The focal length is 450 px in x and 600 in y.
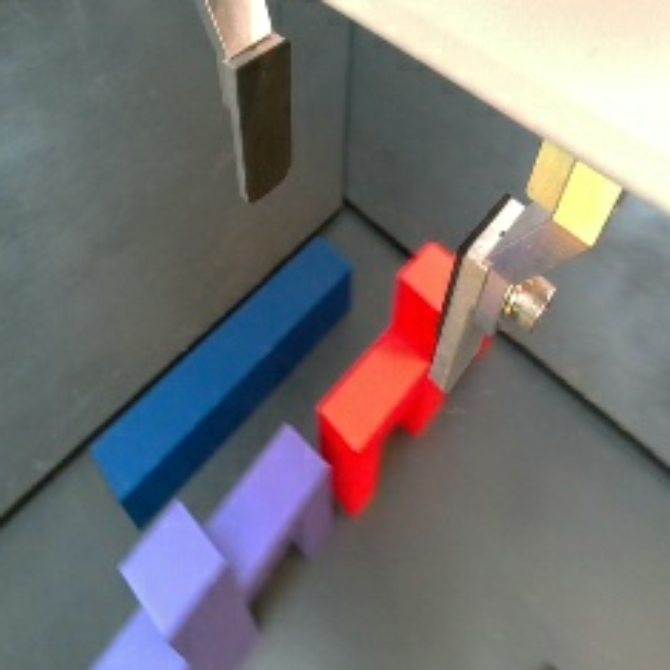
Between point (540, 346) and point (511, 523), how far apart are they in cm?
10.7

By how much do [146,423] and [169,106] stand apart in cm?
18.0

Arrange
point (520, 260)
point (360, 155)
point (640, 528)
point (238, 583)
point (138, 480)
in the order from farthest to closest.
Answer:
point (360, 155) → point (640, 528) → point (138, 480) → point (238, 583) → point (520, 260)

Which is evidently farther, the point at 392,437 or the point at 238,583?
the point at 392,437

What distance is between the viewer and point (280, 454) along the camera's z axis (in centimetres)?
23.4

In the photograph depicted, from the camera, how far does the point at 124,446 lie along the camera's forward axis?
268mm

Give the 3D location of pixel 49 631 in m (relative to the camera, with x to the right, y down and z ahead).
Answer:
(-0.167, 0.131, 0.250)

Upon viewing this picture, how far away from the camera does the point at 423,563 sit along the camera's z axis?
0.274m

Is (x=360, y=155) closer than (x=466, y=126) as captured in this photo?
No

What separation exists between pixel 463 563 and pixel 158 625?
0.185 m

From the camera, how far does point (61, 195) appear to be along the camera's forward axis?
0.294 meters

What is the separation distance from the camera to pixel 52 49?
290mm

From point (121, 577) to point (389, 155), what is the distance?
0.323 metres

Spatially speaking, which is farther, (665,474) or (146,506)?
(665,474)

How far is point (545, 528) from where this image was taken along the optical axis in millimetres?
285

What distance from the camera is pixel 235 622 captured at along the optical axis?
0.694ft

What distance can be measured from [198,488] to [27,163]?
19.5 centimetres

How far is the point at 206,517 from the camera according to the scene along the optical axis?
0.285 m

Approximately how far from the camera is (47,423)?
287 mm

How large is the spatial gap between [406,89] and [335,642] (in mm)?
327

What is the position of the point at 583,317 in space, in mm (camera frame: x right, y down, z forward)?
(178, -9, 325)

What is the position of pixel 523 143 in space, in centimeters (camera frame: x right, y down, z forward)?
(14.2, -10.9, 34.4)

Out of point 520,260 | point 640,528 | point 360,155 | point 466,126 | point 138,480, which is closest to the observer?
point 520,260
